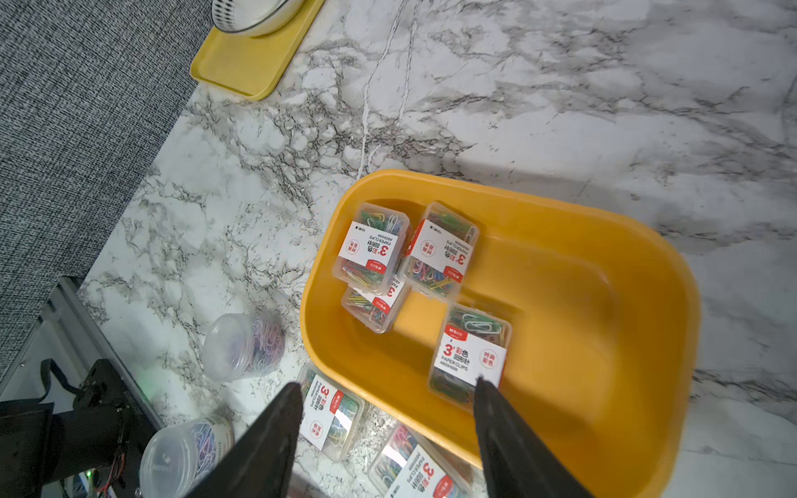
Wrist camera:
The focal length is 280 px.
nearest to the jaws — the lone pack seen at column 468, row 345 or the storage box seen at column 626, row 345?
lone pack
Robot, how far forward along the tool axis is the paper clips seen at column 440, row 251 from your fingertips, in centimeters? Digits only.
14.5
hmm, the paper clips seen at column 440, row 251... left of my hand or right?
right
